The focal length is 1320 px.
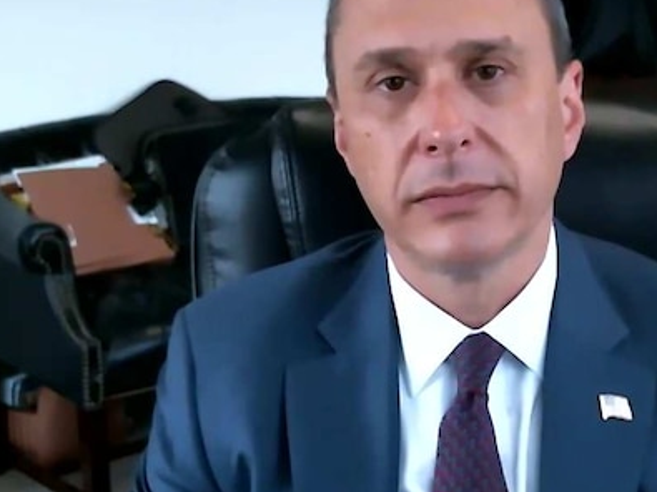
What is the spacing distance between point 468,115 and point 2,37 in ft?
8.02

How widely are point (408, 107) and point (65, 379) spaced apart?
1939 millimetres

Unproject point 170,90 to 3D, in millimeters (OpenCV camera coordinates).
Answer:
(-416, -413, 3555)

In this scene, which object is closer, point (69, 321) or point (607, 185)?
point (607, 185)

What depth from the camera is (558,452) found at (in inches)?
45.7

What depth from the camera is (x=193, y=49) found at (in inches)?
147

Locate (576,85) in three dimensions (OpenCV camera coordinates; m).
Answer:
(0.24, -0.16, 1.28)

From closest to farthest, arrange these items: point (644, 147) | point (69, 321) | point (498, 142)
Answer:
point (498, 142), point (644, 147), point (69, 321)

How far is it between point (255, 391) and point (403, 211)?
0.73ft

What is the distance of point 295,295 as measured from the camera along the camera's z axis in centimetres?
129

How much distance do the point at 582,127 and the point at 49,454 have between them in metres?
2.28

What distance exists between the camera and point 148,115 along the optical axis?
3.48 meters

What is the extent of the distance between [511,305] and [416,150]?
0.61ft

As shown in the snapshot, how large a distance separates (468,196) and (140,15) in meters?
2.63

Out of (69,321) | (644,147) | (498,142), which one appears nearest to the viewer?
(498,142)

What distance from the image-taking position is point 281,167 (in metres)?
1.45

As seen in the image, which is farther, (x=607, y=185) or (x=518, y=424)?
(x=607, y=185)

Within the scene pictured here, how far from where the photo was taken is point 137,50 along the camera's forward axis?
3.62 m

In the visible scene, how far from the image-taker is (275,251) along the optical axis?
145cm

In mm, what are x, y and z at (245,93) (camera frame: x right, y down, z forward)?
(-240, -444, 3891)

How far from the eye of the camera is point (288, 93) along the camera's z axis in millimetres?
3986

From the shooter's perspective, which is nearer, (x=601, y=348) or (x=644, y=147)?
(x=601, y=348)

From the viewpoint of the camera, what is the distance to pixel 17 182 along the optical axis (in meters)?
3.26
